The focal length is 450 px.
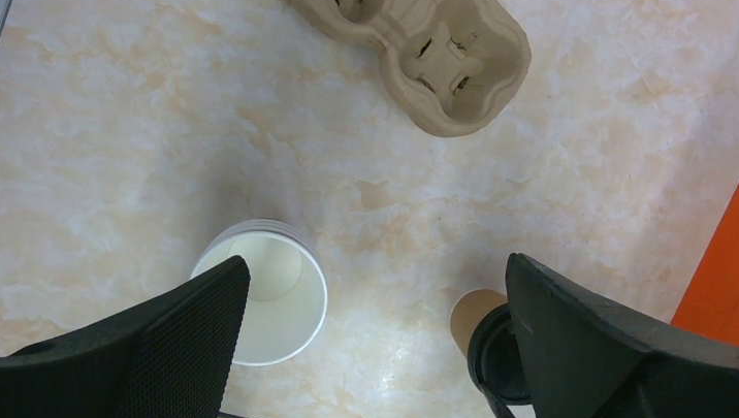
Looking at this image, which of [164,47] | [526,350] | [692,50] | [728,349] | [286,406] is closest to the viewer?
[728,349]

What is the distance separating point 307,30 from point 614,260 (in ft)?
1.305

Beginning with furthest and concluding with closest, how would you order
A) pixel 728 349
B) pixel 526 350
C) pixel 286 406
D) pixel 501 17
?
pixel 286 406 > pixel 501 17 > pixel 526 350 > pixel 728 349

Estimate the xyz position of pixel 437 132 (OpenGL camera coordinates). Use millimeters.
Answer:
(55, 62, -363)

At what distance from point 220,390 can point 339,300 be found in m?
0.307

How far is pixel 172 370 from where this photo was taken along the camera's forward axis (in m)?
0.096

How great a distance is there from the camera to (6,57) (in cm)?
35.1

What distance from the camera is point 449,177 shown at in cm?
43.3

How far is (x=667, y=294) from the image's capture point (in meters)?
0.501

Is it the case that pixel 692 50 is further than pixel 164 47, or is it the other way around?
pixel 692 50

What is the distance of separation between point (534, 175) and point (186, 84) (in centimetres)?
33.8

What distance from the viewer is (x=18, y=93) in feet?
1.166

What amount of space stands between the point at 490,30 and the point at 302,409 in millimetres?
383

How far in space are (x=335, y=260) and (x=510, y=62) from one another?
0.231 metres

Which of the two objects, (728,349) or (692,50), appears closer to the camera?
(728,349)

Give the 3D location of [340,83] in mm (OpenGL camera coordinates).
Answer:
(-26, 113, -401)

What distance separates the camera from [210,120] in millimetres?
385

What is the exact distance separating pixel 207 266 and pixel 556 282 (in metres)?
0.219

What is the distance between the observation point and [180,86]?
0.377m

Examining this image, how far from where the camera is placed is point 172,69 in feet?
1.228

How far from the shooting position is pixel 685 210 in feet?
1.609

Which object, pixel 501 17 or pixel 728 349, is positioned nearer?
pixel 728 349

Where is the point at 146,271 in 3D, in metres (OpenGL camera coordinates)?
(-0.195, -0.055, -0.391)
